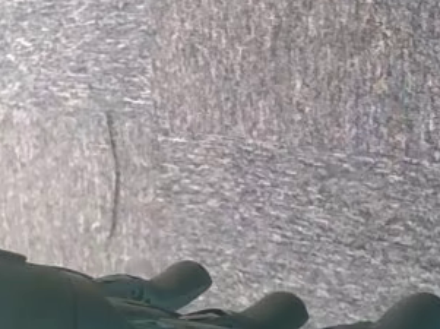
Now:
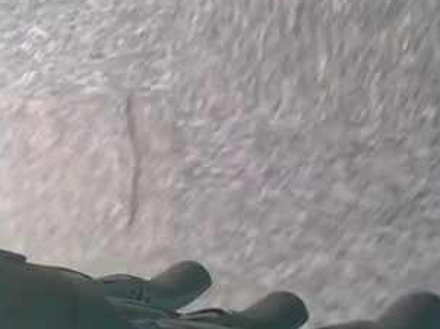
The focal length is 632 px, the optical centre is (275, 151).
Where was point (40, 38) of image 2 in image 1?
[25, 49]
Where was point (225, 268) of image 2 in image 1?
hidden
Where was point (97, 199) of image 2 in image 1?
[79, 211]
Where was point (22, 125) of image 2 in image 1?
[7, 134]
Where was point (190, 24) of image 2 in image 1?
[170, 41]
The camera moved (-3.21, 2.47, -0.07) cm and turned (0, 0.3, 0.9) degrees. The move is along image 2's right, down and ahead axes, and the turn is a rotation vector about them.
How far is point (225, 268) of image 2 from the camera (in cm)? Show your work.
Match in image 1: hidden, so can't triangulate
Estimated depth ≈ 85.1 cm
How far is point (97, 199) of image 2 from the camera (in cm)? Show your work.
Match in image 1: (79, 211)
Lens distortion: small
Corrected for the turn = (79, 211) rotated by (0, -0.3, -0.9) degrees = (76, 214)
Parallax in x = 76 − 97 = -21 px
Pixels from centre = 76 − 275 = -199 px
Depth = (focal length × move right − pixels from centre × move ahead) ÷ parallax = (632 × (-3.21) − (-199) × (-0.07)) ÷ (-21) = (-2028.72 − 13.93) ÷ (-21) = -2042.65 ÷ (-21) = 97.3 cm
